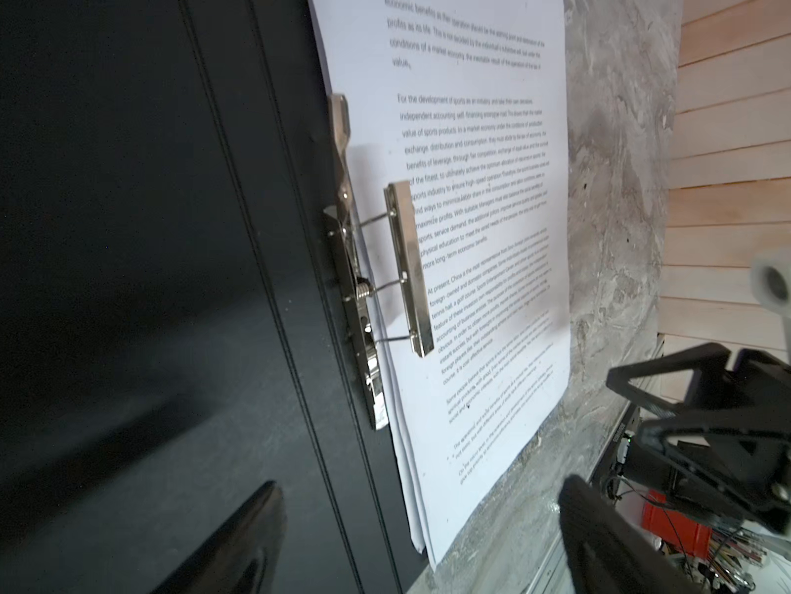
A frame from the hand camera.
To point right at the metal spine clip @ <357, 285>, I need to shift 0.025 metres left and 0.033 metres up.
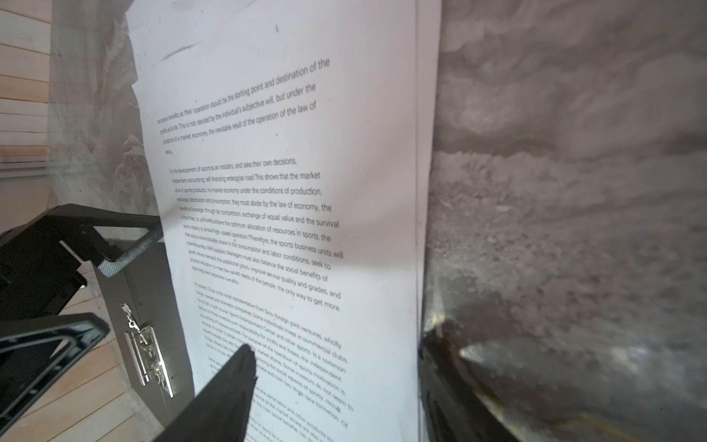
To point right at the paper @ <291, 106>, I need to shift 0.018 metres left and 0.079 metres up.
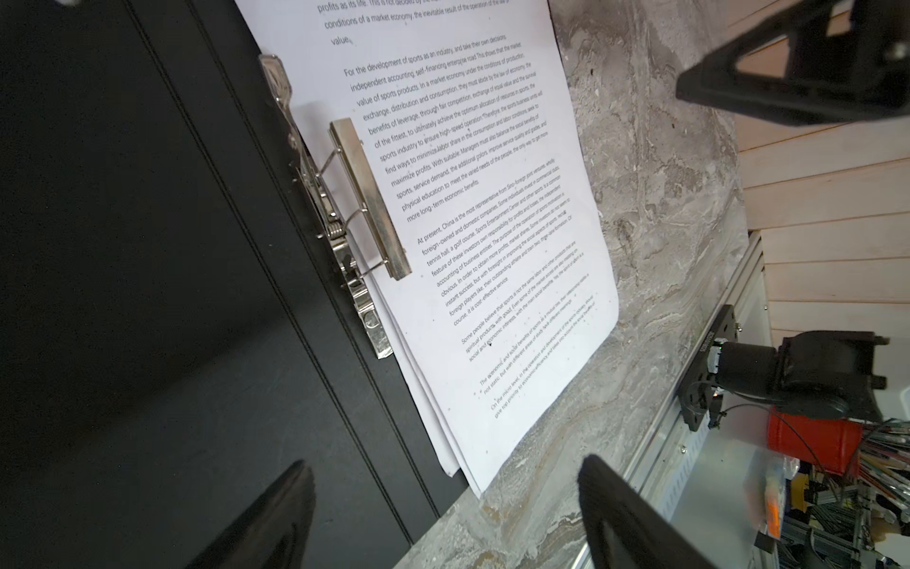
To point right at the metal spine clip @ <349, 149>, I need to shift 0.040 metres left and 0.078 metres up.
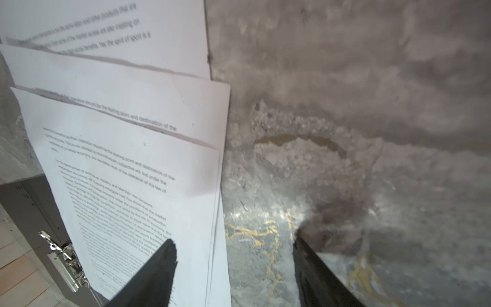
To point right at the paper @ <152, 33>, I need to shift 0.041 metres left and 0.098 metres up.
